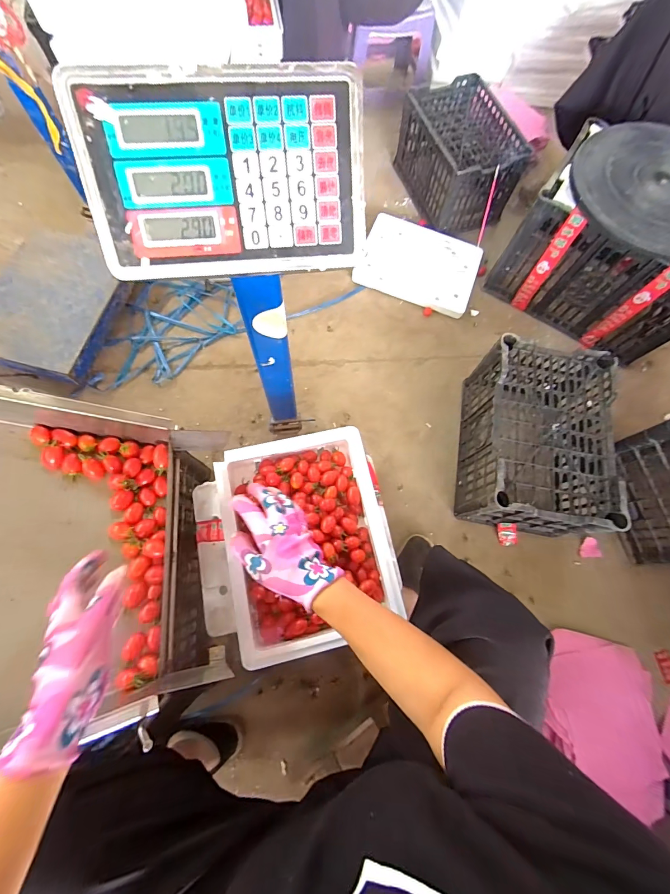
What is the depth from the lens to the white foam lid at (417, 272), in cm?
107.8
